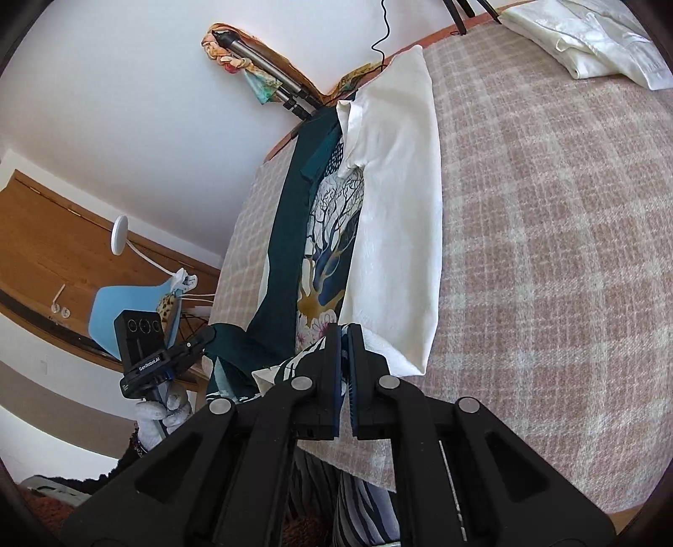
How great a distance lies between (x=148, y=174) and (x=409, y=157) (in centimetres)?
118.9

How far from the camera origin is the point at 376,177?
250 mm

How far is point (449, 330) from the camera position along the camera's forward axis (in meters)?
0.158

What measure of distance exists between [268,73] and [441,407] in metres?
0.601

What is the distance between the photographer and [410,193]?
21.3 centimetres

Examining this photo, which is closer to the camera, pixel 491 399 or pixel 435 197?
pixel 491 399

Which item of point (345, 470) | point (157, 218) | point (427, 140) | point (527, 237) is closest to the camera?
point (527, 237)

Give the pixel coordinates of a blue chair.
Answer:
[109, 313]

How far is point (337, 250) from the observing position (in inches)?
10.22

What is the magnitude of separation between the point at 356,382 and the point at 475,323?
0.343 feet

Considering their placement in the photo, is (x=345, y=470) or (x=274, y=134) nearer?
(x=345, y=470)

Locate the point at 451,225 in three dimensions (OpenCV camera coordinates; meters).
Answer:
(0.087, -0.031, 0.185)

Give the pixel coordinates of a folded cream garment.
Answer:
(589, 38)

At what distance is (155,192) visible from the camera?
104.2 centimetres

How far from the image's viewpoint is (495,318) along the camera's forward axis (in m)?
0.137

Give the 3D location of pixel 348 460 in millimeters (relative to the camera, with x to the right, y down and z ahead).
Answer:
(8, 155, 165)

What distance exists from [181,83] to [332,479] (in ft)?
2.877

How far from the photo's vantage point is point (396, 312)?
181 millimetres

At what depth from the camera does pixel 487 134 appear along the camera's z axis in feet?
0.591
